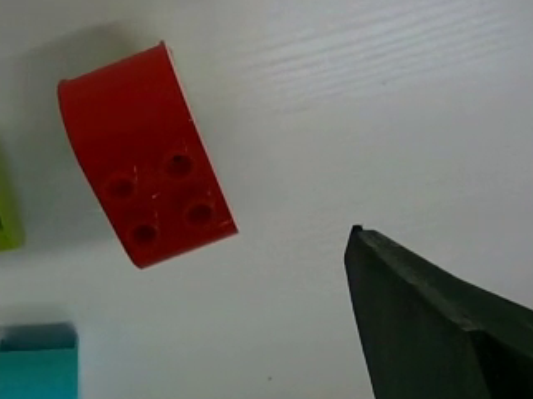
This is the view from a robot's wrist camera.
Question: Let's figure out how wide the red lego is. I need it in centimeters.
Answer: Edge to edge, the red lego spans 3.1 centimetres.

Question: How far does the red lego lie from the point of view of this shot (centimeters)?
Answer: Relative to the camera, the red lego sits at a depth of 16.5 centimetres.

